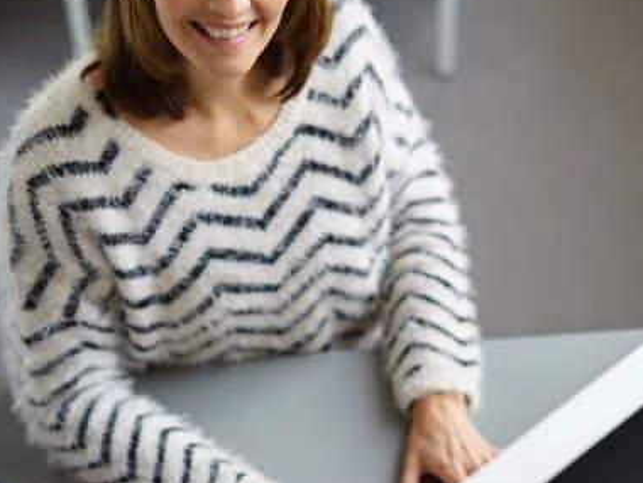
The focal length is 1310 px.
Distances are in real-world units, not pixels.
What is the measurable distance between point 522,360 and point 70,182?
445 mm

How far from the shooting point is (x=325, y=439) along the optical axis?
1.17 meters

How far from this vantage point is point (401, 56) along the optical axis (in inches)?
99.5

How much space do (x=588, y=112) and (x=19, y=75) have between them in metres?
1.08

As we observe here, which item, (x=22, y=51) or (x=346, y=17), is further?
(x=22, y=51)

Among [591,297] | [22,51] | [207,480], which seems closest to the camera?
[207,480]

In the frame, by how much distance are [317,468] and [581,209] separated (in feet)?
4.12

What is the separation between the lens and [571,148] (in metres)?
2.38

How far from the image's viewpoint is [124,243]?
111 cm

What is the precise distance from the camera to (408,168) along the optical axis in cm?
126

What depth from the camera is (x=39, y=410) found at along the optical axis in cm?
115

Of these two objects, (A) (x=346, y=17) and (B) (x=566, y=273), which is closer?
(A) (x=346, y=17)

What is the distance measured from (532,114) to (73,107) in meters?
1.49

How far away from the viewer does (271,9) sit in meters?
1.02

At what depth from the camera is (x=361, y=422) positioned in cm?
118

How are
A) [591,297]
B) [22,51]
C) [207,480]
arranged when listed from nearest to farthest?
[207,480] → [591,297] → [22,51]

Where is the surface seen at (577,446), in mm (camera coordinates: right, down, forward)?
(125, 100, 633)

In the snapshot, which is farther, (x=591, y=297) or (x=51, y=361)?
(x=591, y=297)

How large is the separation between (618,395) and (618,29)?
2.05m

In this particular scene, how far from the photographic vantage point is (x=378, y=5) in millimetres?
2621

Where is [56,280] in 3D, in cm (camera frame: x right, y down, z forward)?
(-22, 3, 111)

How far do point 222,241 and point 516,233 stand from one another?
1.18m

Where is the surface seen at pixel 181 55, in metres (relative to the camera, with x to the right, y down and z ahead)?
(-0.11, -0.15, 1.08)
